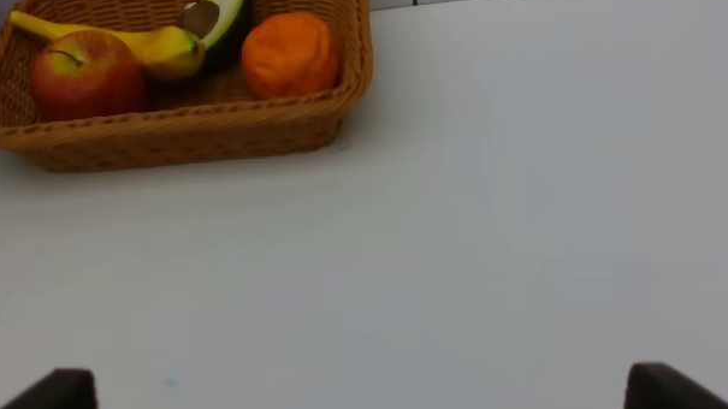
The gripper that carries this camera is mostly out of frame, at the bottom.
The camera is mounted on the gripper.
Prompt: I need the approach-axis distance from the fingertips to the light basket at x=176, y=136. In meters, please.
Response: 0.390m

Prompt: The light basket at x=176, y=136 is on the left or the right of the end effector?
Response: left

